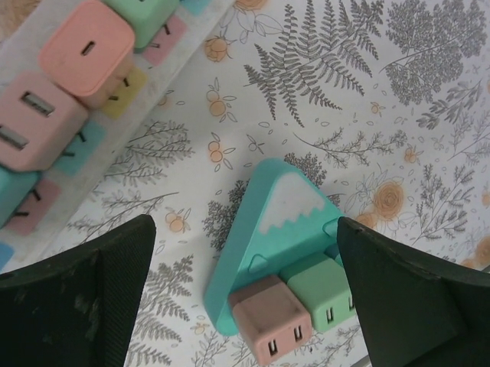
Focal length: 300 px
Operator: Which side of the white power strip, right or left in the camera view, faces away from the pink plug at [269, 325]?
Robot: left
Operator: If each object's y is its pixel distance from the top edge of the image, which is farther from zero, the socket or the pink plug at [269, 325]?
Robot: the pink plug
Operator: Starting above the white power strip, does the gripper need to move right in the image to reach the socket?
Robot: yes
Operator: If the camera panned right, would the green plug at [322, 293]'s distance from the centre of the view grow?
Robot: no
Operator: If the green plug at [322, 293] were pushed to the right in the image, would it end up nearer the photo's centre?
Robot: no
